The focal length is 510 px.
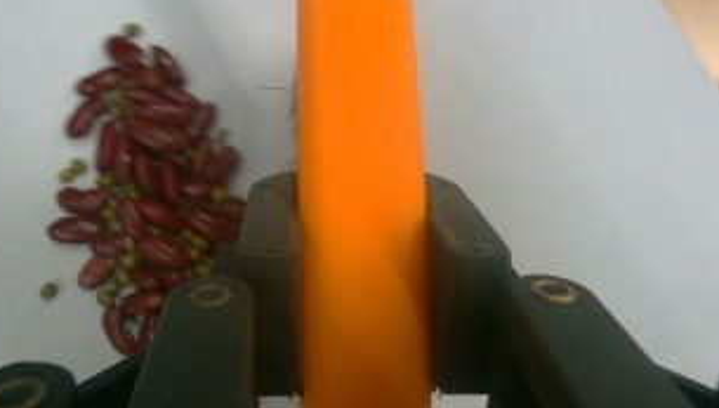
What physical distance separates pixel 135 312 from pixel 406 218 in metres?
0.104

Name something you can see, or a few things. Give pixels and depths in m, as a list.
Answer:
- red beans (144, 196): 0.154 m

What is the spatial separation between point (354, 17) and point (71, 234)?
0.116 meters

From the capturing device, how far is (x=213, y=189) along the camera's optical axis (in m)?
0.161

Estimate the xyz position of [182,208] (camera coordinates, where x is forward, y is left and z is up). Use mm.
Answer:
(157, 56, -1)

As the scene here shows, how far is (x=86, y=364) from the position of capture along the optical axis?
14.2cm

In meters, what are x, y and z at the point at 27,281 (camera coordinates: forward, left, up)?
(0.143, 0.099, -0.023)

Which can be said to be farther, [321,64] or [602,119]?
[602,119]

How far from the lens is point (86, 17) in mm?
165

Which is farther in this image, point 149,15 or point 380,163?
point 149,15

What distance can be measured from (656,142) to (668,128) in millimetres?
10

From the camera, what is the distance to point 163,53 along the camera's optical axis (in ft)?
0.555

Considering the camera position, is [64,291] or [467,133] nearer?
[64,291]

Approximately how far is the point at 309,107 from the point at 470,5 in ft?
0.522

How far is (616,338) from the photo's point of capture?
0.065m

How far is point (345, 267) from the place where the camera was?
0.263 feet

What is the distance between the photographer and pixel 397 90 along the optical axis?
0.266ft

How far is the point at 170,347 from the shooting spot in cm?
5.9
